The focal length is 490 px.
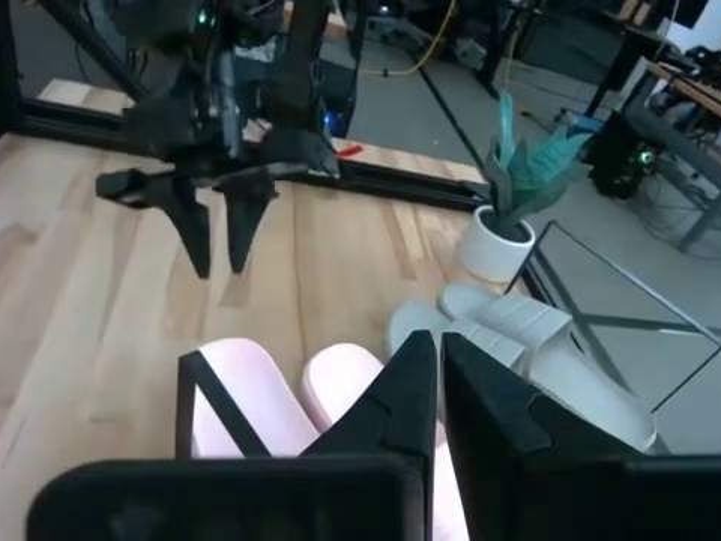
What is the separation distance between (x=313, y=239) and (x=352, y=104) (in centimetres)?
158.7

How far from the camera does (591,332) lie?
215.9 cm

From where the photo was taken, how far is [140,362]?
463mm

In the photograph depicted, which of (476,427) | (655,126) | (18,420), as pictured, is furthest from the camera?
(655,126)

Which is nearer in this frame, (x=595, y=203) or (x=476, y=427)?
(x=476, y=427)

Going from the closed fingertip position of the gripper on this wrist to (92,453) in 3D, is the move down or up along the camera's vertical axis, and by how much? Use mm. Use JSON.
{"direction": "down", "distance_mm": 122}

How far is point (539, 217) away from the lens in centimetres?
296.1

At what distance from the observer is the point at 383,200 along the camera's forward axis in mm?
813

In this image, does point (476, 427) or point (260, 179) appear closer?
point (476, 427)

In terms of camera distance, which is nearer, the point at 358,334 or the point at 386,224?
the point at 358,334

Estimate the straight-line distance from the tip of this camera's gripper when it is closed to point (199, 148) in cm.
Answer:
32.7

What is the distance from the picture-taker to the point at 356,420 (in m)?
0.07

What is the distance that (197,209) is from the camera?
16.71 inches

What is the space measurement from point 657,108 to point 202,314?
4036 millimetres

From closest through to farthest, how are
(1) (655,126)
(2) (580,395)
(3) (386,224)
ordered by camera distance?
(2) (580,395) → (3) (386,224) → (1) (655,126)

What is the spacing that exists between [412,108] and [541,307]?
3498mm

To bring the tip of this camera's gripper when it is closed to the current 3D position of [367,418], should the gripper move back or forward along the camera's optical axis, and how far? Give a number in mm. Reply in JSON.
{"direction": "back", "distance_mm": 40}

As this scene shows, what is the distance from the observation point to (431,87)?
4298 millimetres

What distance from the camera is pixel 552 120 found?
4.51m

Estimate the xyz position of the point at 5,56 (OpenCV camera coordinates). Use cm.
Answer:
(-42.3, -25.6, 61.7)

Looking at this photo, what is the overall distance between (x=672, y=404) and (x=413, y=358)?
7.569 feet

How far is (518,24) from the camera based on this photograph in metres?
4.58

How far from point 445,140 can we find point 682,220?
1.79 m

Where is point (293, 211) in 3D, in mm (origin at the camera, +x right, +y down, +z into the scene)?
(-94, -86, 718)

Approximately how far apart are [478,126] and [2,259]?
149.10 inches

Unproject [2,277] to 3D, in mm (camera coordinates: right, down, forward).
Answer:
(-342, 6, 497)

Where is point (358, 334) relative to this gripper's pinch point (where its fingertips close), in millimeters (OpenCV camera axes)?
(-21, 55, 455)
